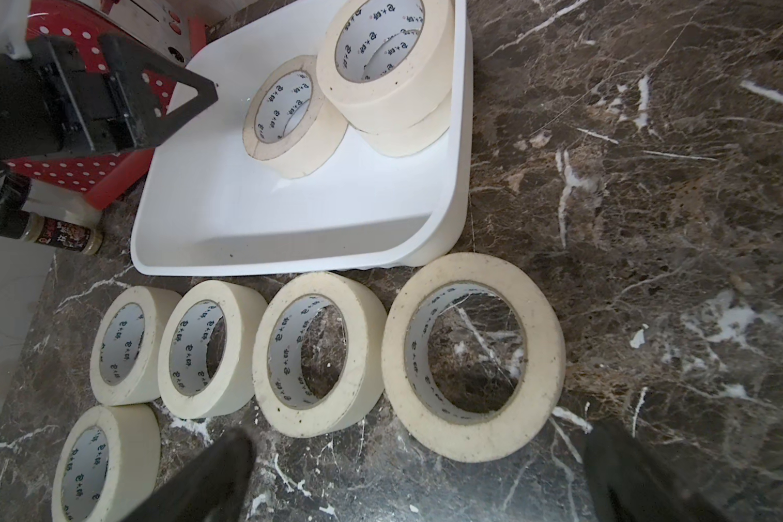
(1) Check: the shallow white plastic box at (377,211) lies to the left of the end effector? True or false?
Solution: True
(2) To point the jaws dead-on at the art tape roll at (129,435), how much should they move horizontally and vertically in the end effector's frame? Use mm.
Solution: 292 millimetres left / 223 millimetres down
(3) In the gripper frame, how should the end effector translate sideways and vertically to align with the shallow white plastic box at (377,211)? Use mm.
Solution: 43 millimetres left / 28 millimetres down
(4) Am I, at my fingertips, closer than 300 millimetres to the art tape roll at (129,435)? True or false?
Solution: False
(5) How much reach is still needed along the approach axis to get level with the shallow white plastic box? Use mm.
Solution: 232 millimetres
